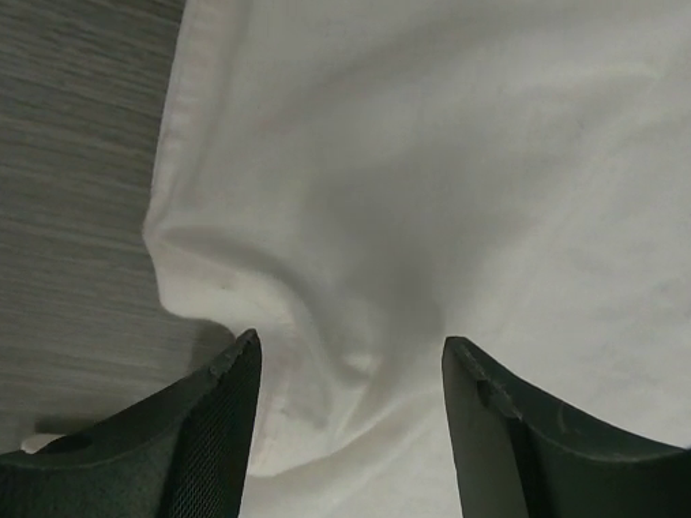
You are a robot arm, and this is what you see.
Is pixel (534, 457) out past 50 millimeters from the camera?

yes

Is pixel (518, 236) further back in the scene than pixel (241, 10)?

yes

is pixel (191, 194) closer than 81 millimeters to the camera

no

